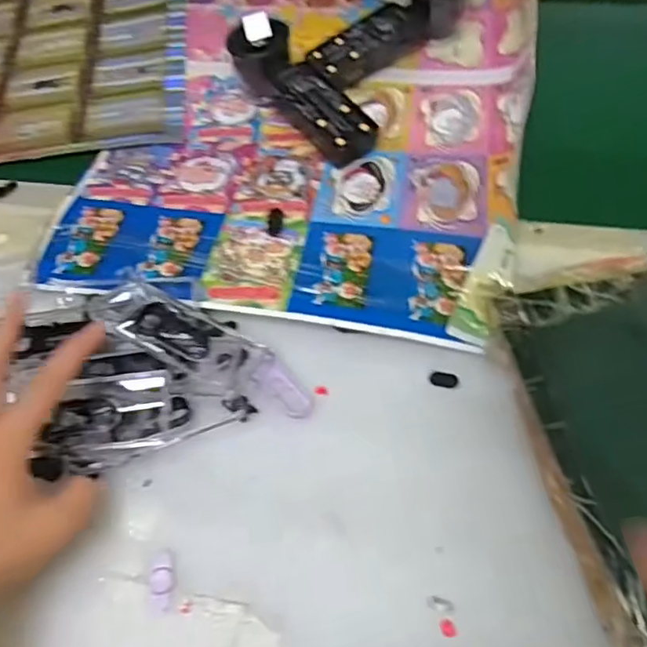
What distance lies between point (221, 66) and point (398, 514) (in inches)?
18.19

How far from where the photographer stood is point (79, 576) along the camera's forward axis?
331 mm

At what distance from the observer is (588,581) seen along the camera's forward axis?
1.051 ft

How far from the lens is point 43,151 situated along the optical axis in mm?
531

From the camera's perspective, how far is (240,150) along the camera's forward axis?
518mm

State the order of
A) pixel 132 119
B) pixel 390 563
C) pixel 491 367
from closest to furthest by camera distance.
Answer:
pixel 390 563 → pixel 491 367 → pixel 132 119

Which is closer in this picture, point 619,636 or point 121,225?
point 619,636

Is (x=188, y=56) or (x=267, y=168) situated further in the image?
(x=188, y=56)

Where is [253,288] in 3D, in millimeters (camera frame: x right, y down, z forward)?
(-49, -24, 417)

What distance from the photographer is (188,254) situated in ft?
1.453

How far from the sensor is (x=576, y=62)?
776 millimetres

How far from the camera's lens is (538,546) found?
33.8 centimetres

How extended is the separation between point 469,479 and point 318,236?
0.198m

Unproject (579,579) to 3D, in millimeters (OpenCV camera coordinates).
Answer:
(130, 130, 325)

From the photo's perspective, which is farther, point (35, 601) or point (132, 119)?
point (132, 119)

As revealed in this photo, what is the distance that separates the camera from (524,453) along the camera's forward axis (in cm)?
36.1

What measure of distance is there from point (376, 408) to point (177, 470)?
4.95 inches

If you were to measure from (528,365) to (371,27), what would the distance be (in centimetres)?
36.2

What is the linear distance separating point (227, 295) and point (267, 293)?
2.8cm

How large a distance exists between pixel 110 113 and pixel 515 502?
47.6cm

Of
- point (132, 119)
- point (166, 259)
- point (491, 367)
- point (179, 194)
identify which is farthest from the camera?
point (132, 119)

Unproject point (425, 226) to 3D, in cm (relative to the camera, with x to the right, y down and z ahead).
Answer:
(7.6, -7.3, 45.2)

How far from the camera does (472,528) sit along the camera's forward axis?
1.137ft
